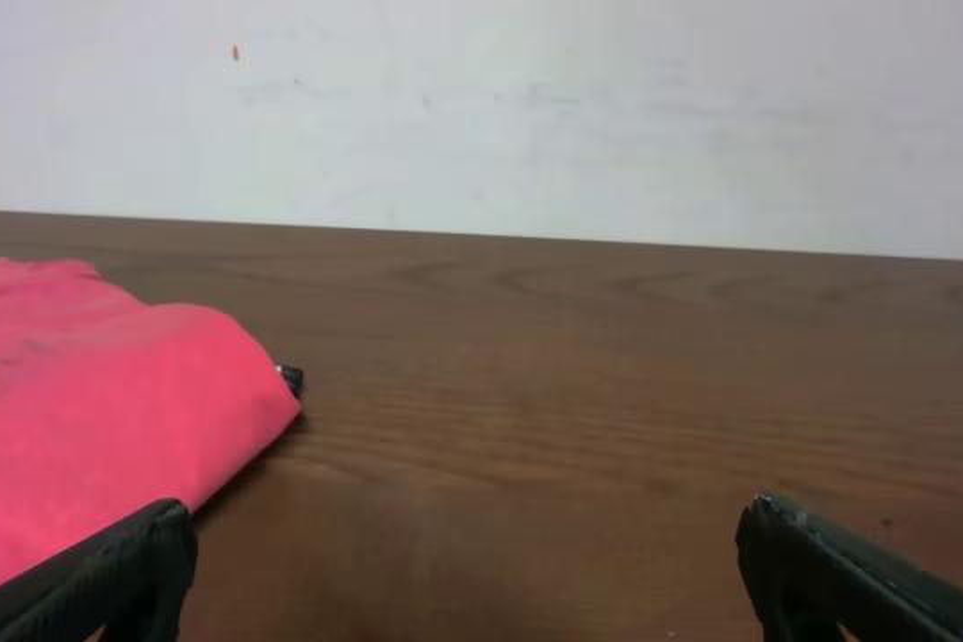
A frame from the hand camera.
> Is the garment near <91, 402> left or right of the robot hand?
Going by the photo, left.
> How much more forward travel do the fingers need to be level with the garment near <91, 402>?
14.7 cm from the fingertips.
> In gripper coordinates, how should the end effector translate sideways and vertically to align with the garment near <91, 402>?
Move the gripper 17.2 cm left and 7.6 cm down.
